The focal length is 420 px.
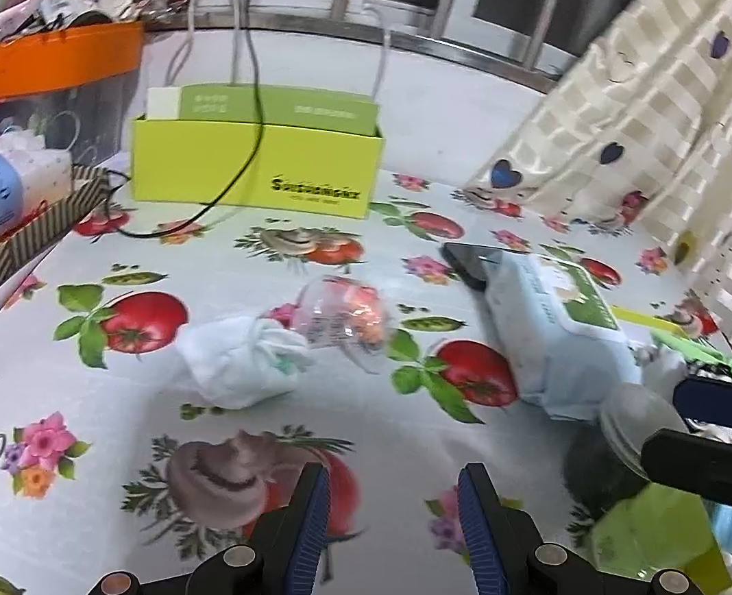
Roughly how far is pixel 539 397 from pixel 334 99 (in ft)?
1.091

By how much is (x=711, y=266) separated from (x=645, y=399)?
28.40 inches

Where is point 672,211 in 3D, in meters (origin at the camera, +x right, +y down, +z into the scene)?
(0.528, -0.177, 0.589)

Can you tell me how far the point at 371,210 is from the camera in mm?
496

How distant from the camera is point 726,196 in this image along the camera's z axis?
0.513m

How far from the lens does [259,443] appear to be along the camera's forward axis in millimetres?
211

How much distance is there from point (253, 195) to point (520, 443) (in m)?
0.356

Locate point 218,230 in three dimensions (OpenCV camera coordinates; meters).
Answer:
(-0.141, -0.068, 0.388)

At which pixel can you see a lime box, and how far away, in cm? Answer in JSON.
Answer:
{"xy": [262, 162], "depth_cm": 41.6}

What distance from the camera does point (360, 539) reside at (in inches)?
6.92

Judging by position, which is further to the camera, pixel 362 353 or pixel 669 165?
pixel 669 165

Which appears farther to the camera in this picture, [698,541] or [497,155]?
[497,155]

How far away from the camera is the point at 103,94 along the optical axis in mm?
467

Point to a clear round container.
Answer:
(632, 415)

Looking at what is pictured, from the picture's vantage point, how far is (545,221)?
0.635 meters

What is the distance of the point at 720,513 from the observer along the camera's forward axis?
174 mm

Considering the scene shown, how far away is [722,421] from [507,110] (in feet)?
1.796

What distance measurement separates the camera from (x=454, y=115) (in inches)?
22.40

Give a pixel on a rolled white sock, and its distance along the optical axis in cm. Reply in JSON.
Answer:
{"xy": [238, 360], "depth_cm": 21.0}

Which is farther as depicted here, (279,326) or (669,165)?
(669,165)
